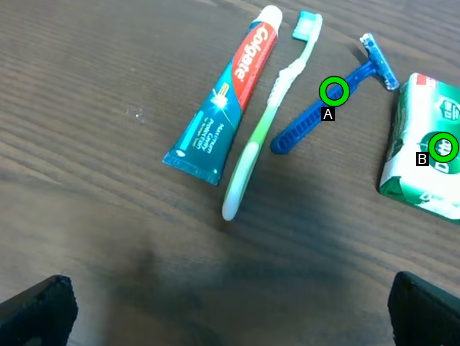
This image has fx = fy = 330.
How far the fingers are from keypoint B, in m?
0.164

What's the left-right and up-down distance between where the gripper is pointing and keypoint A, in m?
right: 0.077, then up: 0.022

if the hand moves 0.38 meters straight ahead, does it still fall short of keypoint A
No

